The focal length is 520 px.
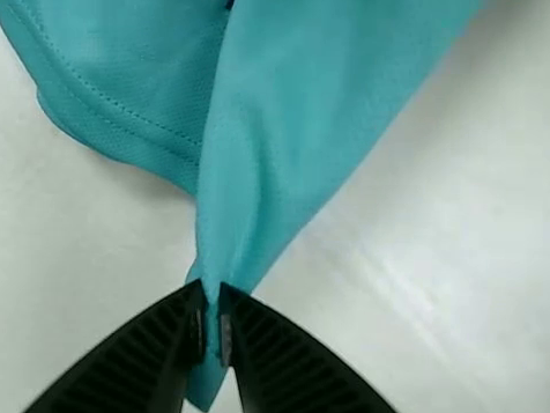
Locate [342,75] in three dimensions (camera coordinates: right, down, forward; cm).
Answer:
(2.0, -3.9, 16.0)

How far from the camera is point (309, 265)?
20.6 centimetres

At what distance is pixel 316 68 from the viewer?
0.522 feet

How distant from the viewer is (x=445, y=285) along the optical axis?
19.3 cm

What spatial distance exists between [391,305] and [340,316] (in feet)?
0.068

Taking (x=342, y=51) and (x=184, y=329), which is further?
(x=342, y=51)

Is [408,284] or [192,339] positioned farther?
[408,284]

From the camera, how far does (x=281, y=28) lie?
0.513 ft

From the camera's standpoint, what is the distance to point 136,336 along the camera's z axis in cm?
10.6

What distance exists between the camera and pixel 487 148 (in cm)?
17.6

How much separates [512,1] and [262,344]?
127mm

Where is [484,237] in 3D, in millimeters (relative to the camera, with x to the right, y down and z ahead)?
(72, 11, 184)

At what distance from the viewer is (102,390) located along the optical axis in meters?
0.091

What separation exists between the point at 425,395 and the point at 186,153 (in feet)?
0.437

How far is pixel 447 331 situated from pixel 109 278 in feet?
0.480

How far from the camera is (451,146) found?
17.9cm

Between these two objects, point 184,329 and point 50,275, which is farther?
point 50,275

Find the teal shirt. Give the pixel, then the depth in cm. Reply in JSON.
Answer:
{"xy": [340, 85], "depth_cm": 16.1}
